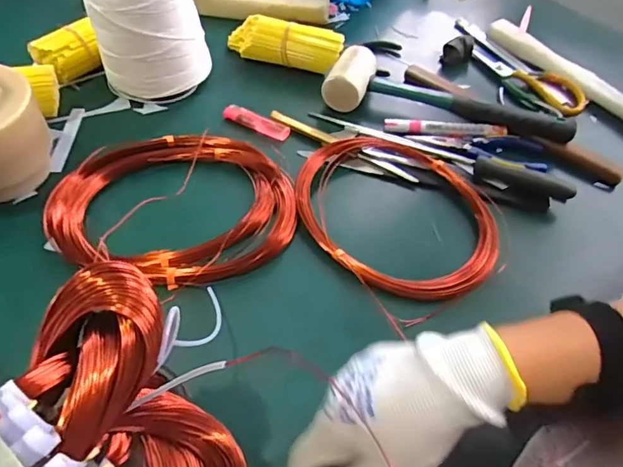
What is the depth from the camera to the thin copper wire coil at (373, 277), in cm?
46.0
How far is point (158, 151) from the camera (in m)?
0.42
